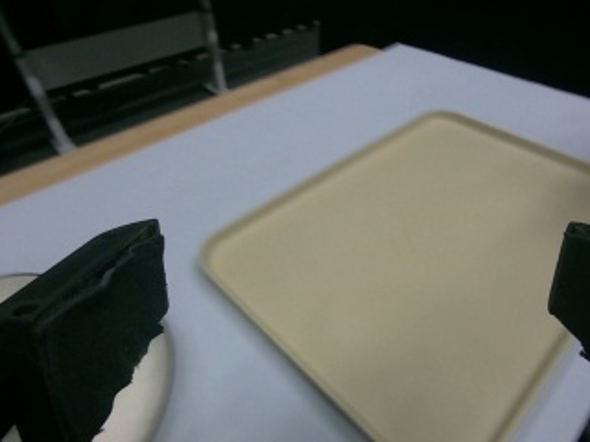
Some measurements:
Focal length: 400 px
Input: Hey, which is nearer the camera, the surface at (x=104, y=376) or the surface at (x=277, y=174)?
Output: The surface at (x=104, y=376) is closest.
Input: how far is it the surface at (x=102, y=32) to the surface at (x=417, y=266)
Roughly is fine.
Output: Close to 1853 millimetres.
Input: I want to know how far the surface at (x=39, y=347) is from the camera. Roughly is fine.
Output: Estimated at 57 millimetres.
